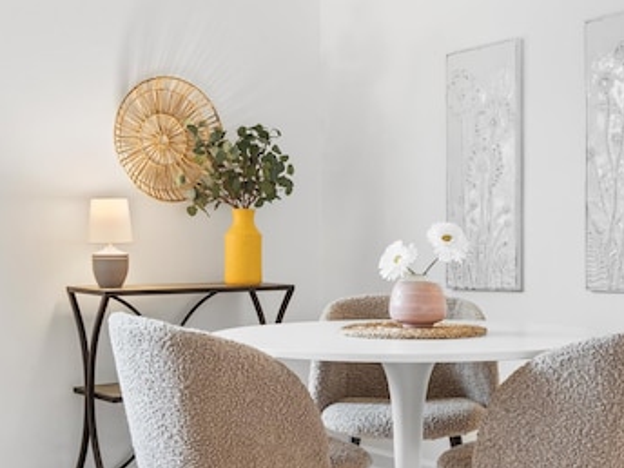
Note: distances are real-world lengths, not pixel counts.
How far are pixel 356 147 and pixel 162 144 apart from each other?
890 millimetres

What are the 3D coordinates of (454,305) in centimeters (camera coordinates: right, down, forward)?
(45, 23, 306)

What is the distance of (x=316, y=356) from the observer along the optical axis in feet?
6.76

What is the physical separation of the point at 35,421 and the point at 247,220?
114 centimetres

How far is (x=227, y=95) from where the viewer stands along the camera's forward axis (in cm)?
436

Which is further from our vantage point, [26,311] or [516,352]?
[26,311]

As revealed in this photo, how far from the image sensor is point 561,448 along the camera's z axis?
2.02m

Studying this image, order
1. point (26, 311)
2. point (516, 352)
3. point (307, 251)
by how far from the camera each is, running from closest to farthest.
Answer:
point (516, 352)
point (26, 311)
point (307, 251)

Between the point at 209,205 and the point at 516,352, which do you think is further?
the point at 209,205

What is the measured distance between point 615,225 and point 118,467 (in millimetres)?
2189

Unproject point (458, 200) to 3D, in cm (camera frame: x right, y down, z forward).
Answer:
(59, -14, 395)

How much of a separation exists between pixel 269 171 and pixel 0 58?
3.57ft

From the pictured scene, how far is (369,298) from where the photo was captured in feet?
10.3

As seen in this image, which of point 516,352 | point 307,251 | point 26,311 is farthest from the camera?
point 307,251

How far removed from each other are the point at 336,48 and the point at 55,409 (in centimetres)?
204

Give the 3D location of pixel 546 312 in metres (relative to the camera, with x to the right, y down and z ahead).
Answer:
(0.87, 0.29, 3.56)

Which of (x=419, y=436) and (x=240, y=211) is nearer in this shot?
(x=419, y=436)

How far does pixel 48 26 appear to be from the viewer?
386 centimetres

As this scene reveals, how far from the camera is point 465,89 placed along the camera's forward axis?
3.92 m

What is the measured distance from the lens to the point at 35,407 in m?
3.80

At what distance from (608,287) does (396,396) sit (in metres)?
1.20

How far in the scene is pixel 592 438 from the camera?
1.98 meters

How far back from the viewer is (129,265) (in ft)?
13.2
